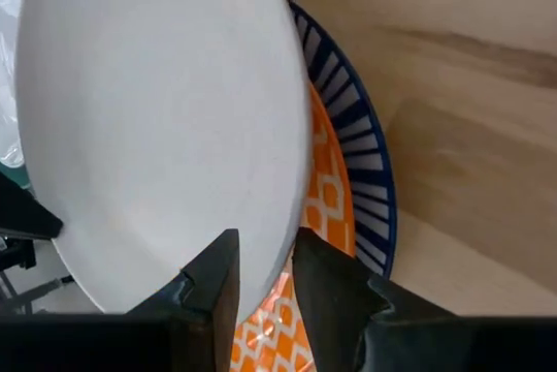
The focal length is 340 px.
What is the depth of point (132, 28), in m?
0.172
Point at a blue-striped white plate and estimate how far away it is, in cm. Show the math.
Location: (333, 75)
Edge pixels: (326, 32), (390, 270)
Span in pixels = sqrt((390 - 326)^2 + (270 - 32)^2) = 246 px
Actual span ≈ 9.4 cm
Distance = focal length * actual span / span in pixels = 340 * 9.4 / 246 = 13.0 cm
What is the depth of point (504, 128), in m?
0.115
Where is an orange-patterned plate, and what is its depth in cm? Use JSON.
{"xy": [271, 344], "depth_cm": 16.4}
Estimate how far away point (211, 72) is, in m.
0.154
